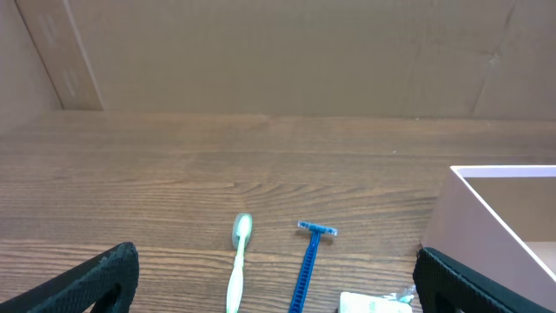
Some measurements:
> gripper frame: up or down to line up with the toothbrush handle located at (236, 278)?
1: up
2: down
2
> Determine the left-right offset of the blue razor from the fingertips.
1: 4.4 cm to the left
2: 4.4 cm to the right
2
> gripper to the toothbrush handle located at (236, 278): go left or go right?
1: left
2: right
1
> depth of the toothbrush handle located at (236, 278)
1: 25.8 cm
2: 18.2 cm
1
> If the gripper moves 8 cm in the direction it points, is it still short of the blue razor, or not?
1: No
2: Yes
2
